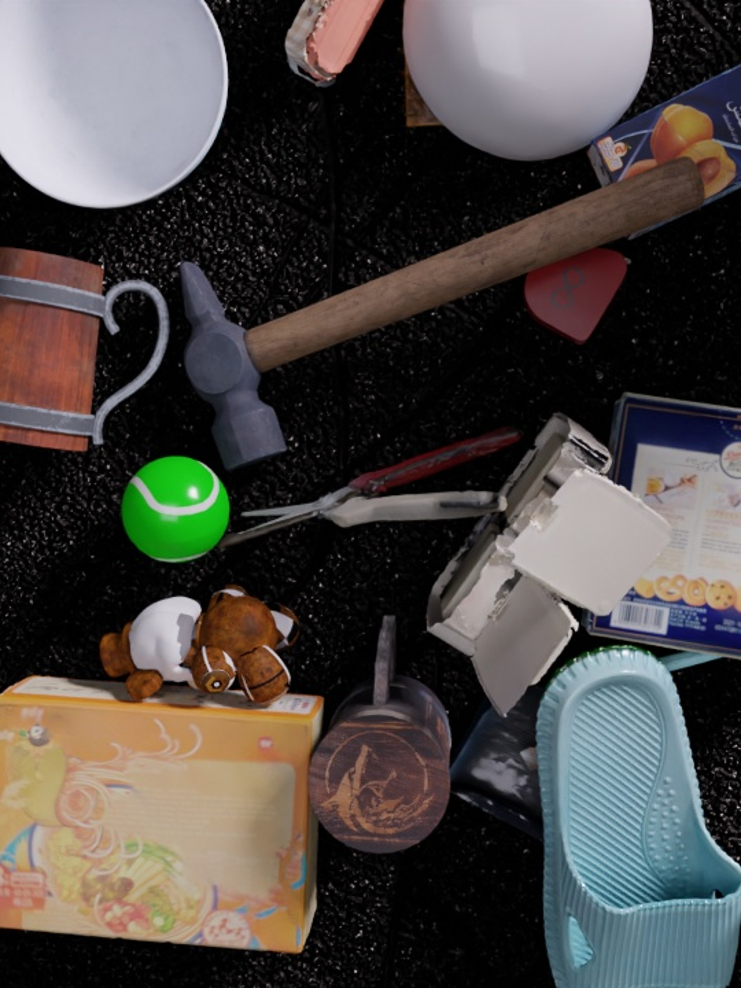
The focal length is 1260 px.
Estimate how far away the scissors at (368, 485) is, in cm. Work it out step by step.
Edges: (227, 534), (519, 429)
Actual size across the line of sight ~ 18.3 cm
Size in pixels = sqrt((519 - 227)**2 + (534 - 429)**2) = 310 px
Distance = focal length * actual size / size in pixels = 1260 * 18.3 / 310 = 74.4 cm
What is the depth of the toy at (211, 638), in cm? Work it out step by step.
Edges: (100, 638), (290, 646)
Actual size across the line of sight ~ 11.6 cm
Size in pixels = sqrt((290 - 100)**2 + (646 - 638)**2) = 190 px
Distance = focal length * actual size / size in pixels = 1260 * 11.6 / 190 = 76.9 cm
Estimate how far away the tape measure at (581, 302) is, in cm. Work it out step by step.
Edges: (611, 249), (559, 335)
Actual size across the line of sight ~ 6.1 cm
Size in pixels = sqrt((611 - 559)**2 + (335 - 249)**2) = 100 px
Distance = focal length * actual size / size in pixels = 1260 * 6.1 / 100 = 76.9 cm
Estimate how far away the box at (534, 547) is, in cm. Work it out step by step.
Edges: (609, 451), (436, 637)
Actual size across the line of sight ~ 14.1 cm
Size in pixels = sqrt((609 - 436)**2 + (637 - 451)**2) = 254 px
Distance = focal length * actual size / size in pixels = 1260 * 14.1 / 254 = 69.9 cm
